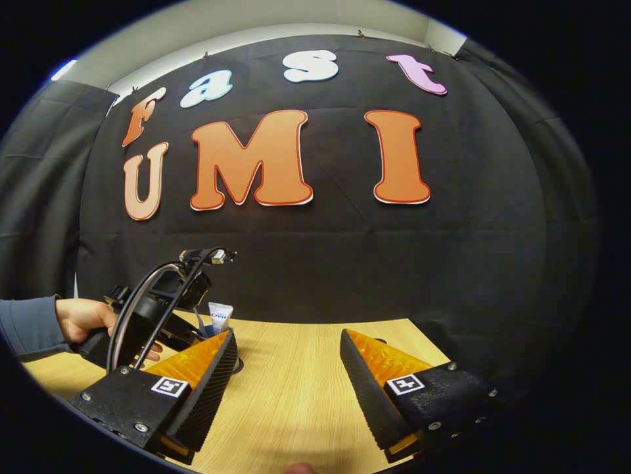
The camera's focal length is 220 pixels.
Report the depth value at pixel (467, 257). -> 49.4 centimeters.
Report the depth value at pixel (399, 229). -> 50.5 centimeters.
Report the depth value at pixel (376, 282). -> 53.1 centimeters.
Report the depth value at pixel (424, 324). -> 53.7 centimeters.
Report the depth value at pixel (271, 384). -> 27.2 centimeters.
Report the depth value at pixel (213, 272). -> 56.4 centimeters.
